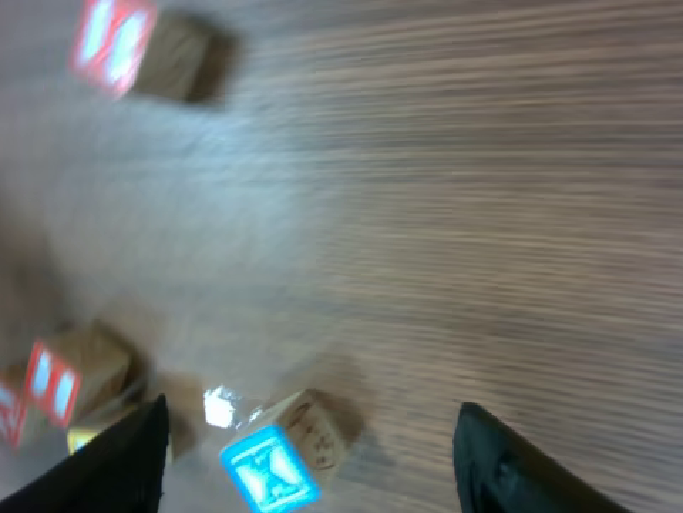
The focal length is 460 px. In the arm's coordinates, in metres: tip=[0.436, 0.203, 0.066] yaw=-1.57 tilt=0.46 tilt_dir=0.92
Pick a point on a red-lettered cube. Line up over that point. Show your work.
Red-lettered cube: at (80, 361)
Going straight down, the gripper lands at: (391, 323)
Error right in the image ≈ -0.133 m
Error up in the image ≈ -0.029 m
Image right, in the arm's axes = (cos(yaw), sin(yaw)) = (cos(-1.57), sin(-1.57)) = (0.001, -1.000)
Image up, in the arm's axes = (-sin(yaw), cos(yaw)) = (1.000, 0.001)
Move = error right * image right + error up * image up = -0.133 * (0.001, -1.000) + (-0.029) * (1.000, 0.001) = (-0.029, 0.133) m
New position = tip + move = (0.436, 0.203) + (-0.029, 0.133) = (0.407, 0.336) m
Distance to move = sqrt((-0.029)^2 + 0.133^2) = 0.136 m
Lined up before the move (within 0.02 m)? 0.136 >= 0.02, so no
